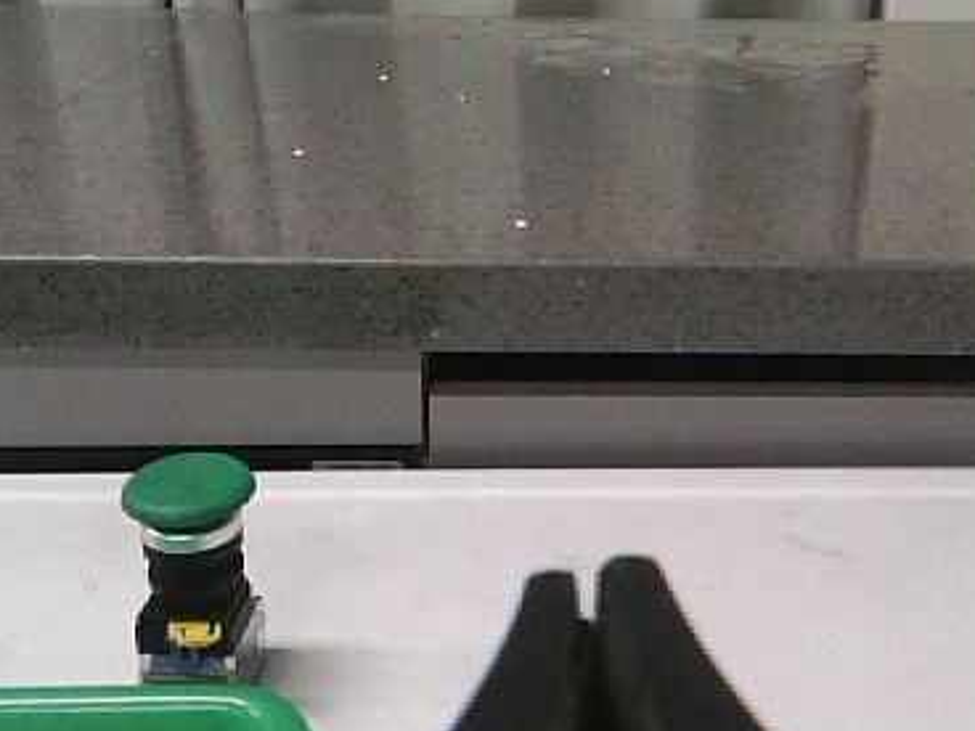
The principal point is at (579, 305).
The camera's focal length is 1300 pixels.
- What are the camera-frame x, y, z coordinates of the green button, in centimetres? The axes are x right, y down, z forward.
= -11.5, 5.5, 39.2
